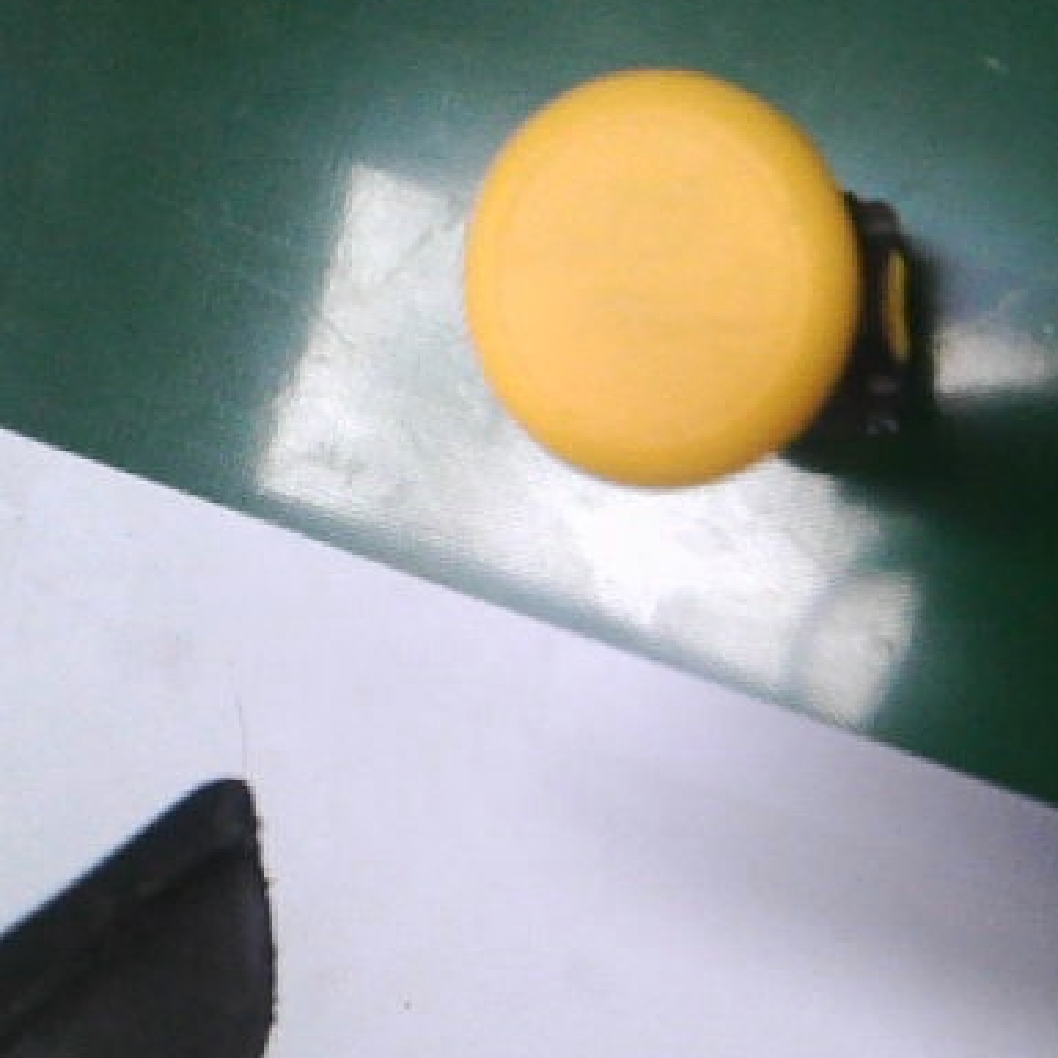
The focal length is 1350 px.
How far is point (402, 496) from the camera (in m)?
0.209
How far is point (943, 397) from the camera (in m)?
0.191
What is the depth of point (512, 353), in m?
0.109
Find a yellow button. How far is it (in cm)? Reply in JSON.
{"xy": [663, 240], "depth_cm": 10.6}
